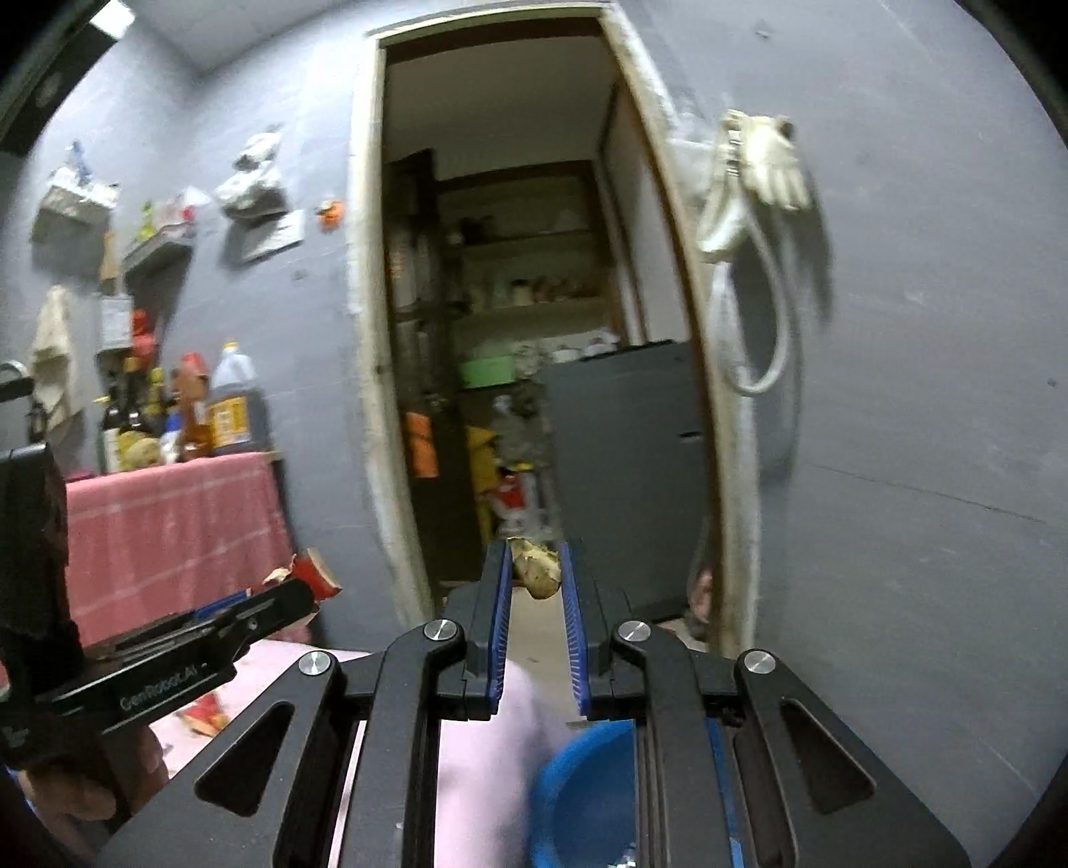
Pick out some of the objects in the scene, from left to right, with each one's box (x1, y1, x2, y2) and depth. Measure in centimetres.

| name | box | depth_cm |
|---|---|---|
| large plastic oil jug | [207, 342, 272, 455] | 67.6 |
| white plastic bag | [215, 127, 288, 220] | 63.7 |
| green plastic box | [460, 355, 515, 389] | 186.2 |
| white glove | [698, 110, 810, 262] | 46.0 |
| white hose | [721, 172, 791, 397] | 60.1 |

